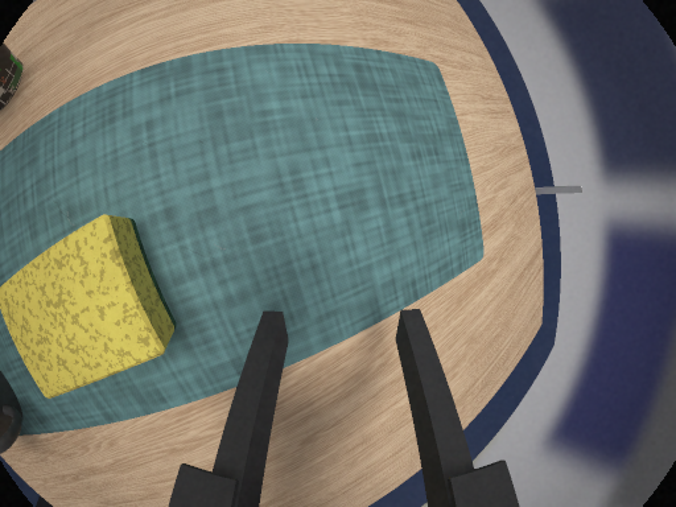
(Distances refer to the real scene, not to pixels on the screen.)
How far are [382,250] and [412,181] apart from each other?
6.6cm

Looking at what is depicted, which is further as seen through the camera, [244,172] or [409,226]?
[409,226]

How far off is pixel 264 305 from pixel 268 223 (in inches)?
2.05

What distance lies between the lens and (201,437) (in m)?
0.13

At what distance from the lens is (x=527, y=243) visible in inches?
12.44

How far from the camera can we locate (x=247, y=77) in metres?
0.13

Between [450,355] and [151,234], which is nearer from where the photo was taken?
[151,234]

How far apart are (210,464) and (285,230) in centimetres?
20.9

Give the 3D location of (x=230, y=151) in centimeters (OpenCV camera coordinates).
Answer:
(-6.6, -6.3, 13.3)

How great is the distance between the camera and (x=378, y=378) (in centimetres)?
19.8

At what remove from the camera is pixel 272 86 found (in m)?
0.14

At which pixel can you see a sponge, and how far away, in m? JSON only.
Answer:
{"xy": [94, 308], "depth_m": 0.074}

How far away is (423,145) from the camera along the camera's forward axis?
19.9 cm

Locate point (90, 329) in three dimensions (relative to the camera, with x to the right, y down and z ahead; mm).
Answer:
(-121, 37, 72)

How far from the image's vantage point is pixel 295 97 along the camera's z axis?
14.6cm

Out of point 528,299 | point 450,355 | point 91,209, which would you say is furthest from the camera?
point 528,299

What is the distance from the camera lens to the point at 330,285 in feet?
0.56

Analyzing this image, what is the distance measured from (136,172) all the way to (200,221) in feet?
0.18
